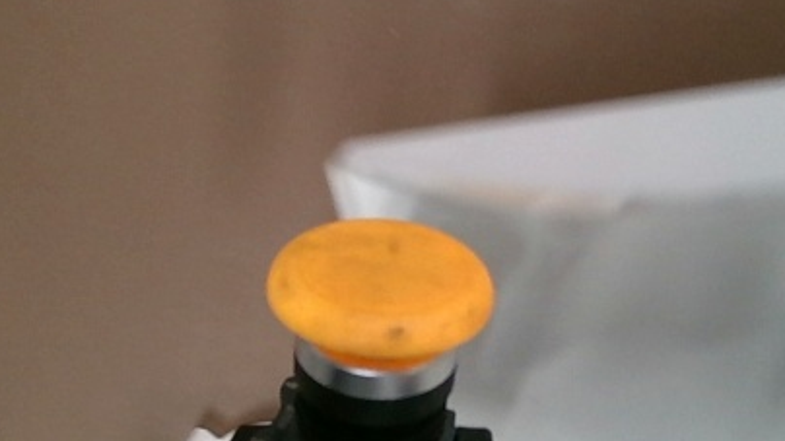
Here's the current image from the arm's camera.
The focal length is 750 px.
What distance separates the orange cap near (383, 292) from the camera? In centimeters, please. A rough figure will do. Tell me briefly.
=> The estimated depth of the orange cap near (383, 292) from the camera is 12cm.
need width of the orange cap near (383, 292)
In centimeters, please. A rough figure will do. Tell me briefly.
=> The true width of the orange cap near (383, 292) is 4cm.
